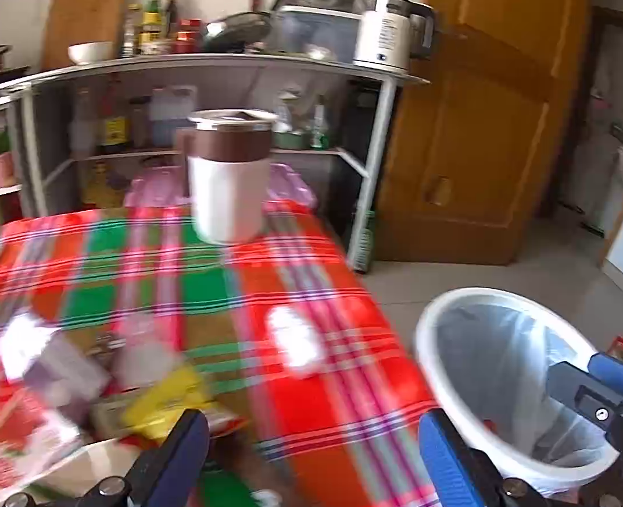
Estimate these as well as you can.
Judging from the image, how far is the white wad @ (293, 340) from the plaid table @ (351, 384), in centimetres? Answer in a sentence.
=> The distance separating the white wad @ (293, 340) and the plaid table @ (351, 384) is roughly 5.3 centimetres.
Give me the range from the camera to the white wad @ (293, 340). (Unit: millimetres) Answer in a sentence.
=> The estimated depth of the white wad @ (293, 340) from the camera is 233 millimetres.
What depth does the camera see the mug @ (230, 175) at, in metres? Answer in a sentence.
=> The estimated depth of the mug @ (230, 175) from the camera is 0.336 metres.
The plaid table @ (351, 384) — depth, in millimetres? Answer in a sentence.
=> Measured from the camera, the plaid table @ (351, 384) is 238 millimetres away.
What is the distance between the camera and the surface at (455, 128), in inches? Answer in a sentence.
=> The z-distance from the camera to the surface at (455, 128) is 46.0 inches.
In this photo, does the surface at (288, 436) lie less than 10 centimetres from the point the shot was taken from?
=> No
